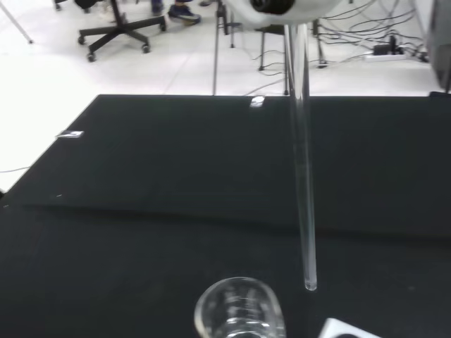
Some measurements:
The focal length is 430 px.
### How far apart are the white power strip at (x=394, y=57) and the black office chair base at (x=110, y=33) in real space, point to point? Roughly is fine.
195 centimetres.

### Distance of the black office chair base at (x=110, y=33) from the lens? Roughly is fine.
314 centimetres.

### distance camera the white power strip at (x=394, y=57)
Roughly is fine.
246 centimetres.

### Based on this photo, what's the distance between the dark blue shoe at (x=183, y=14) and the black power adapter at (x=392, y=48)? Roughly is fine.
157 centimetres.

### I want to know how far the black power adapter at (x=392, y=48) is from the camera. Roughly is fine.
254 centimetres.

